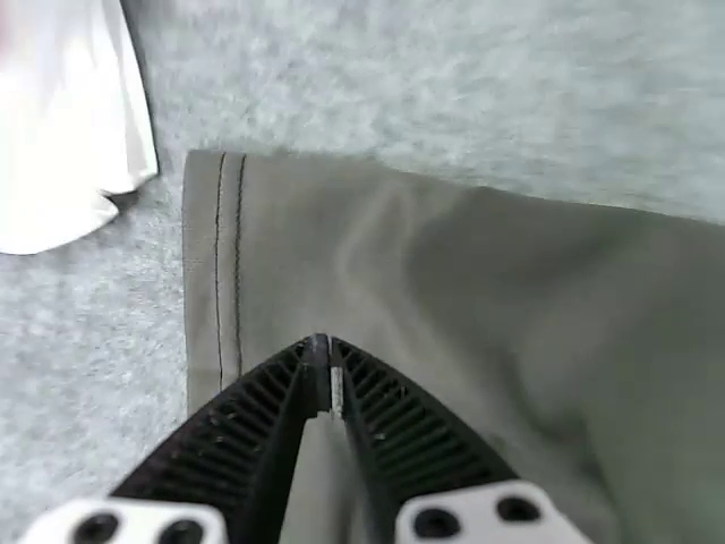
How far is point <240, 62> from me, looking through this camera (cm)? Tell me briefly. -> Depth: 17.1 centimeters.
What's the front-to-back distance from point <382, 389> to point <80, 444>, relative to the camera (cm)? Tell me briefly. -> Around 8.1 centimeters, I think.
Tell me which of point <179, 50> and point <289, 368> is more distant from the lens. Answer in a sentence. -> Point <179, 50> is further.
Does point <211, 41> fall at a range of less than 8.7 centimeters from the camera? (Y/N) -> N
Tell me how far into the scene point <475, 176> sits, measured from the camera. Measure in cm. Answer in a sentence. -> It's roughly 17.9 centimeters from the lens.
